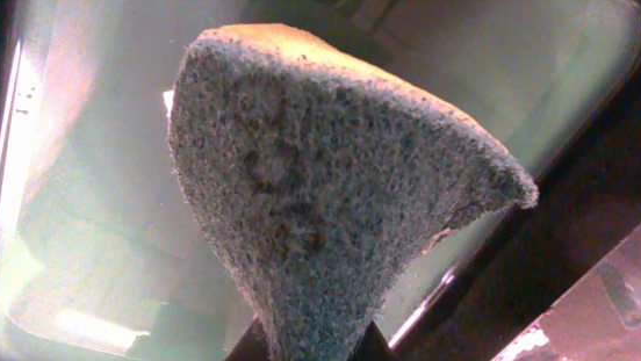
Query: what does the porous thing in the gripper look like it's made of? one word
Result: Sponge
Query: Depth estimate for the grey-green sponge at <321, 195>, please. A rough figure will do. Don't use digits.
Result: Seven centimetres.
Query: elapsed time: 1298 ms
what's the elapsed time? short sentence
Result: The elapsed time is 1298 ms.
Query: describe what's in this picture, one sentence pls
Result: A gripper pinches a worn sponge with a rough grey-green face and a yellow-orange edge above a pale, shiny container.
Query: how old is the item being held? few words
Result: Can't tell from the photo.
